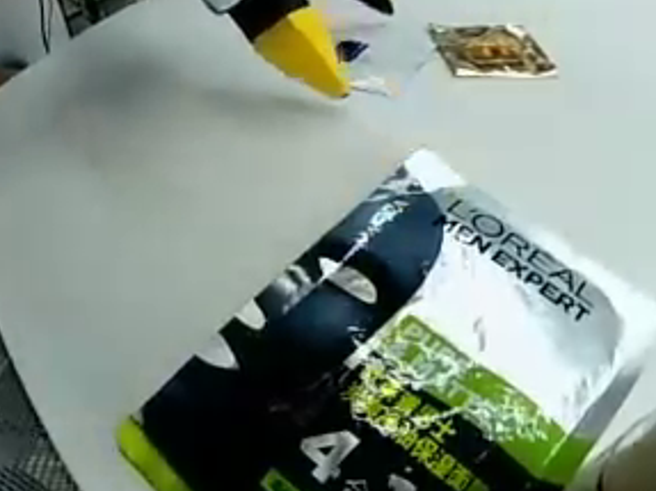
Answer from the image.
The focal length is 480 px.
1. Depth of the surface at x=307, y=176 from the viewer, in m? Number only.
0.197
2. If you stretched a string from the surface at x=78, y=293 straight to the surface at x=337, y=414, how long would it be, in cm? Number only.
11.5
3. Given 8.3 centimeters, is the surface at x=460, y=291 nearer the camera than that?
No.
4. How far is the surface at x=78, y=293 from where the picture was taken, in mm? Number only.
173
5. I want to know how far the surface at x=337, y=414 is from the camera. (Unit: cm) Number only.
13.1
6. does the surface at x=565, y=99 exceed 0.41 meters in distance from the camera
No.
